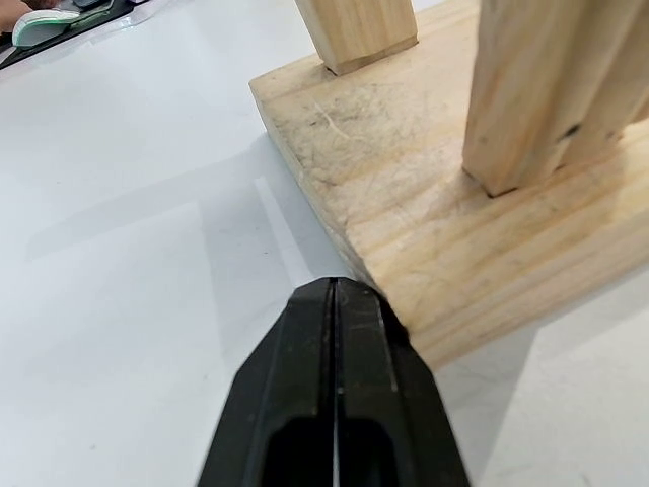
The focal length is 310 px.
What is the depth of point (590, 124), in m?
0.073
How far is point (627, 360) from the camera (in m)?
0.083
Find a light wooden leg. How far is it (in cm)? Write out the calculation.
Pixel: (355, 32)
Endpoints: (311, 37), (416, 37)
Span in the image = 416 - 311 = 105 px
Real span ≈ 4.9 cm
Distance = focal length * real span / span in the image = 310 * 4.9 / 105 = 14.5 cm
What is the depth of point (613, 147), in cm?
8.3
